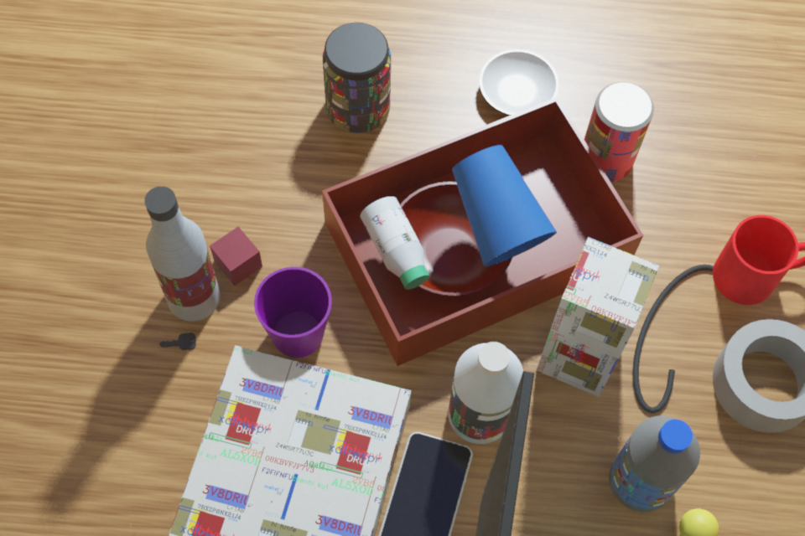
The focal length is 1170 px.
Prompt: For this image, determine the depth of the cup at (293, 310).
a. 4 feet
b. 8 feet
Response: a.

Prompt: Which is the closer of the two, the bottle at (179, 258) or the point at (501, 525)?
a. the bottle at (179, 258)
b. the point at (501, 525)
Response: b.

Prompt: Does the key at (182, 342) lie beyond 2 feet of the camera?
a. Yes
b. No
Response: a.

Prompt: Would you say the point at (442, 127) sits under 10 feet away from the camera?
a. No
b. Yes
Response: b.

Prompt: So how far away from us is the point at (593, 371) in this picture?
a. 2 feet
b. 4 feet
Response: b.

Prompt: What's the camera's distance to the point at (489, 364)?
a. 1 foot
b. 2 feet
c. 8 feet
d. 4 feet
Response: d.

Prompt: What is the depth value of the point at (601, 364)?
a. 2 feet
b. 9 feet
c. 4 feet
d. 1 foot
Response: c.

